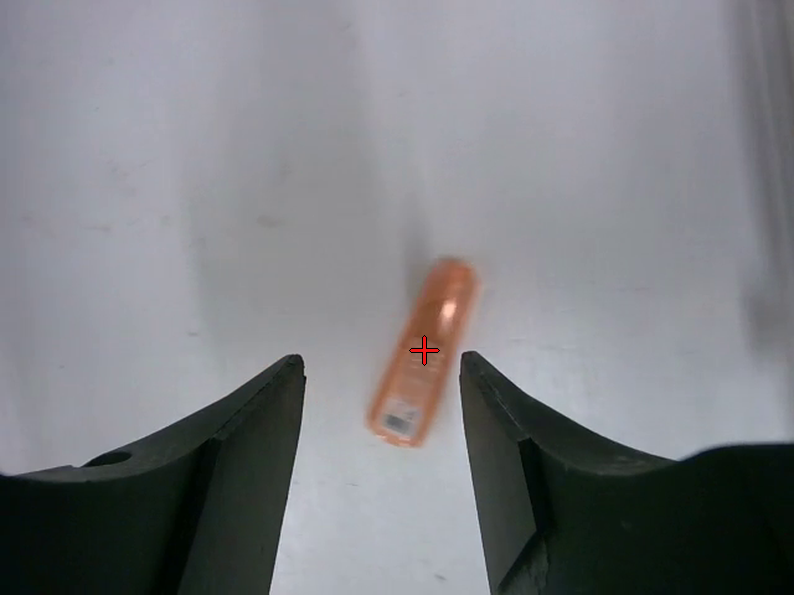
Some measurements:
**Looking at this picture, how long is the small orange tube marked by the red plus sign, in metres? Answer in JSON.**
{"estimate_m": 0.088}

